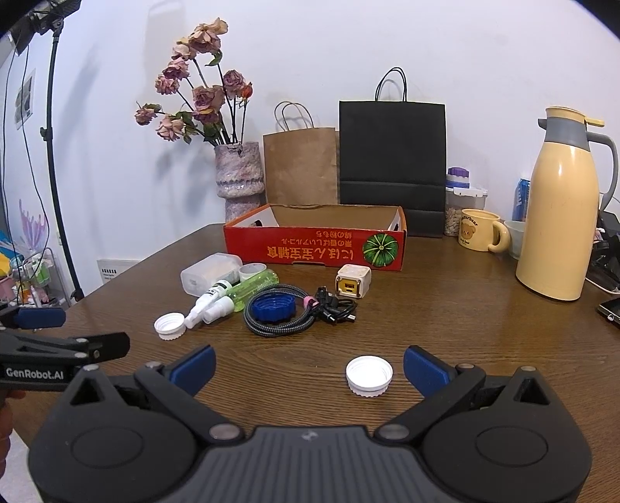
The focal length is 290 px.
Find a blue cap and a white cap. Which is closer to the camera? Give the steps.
Blue cap: pixel (274, 308), depth: about 33.3 cm
White cap: pixel (369, 374), depth: about 23.8 cm
Comparison: 23.8 < 33.3
Answer: white cap
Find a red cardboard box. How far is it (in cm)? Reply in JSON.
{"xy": [330, 235], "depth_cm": 47.3}
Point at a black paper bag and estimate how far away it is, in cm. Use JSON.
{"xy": [392, 144], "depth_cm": 59.2}
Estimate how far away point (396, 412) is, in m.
0.214
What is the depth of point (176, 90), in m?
0.600
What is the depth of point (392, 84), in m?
0.616
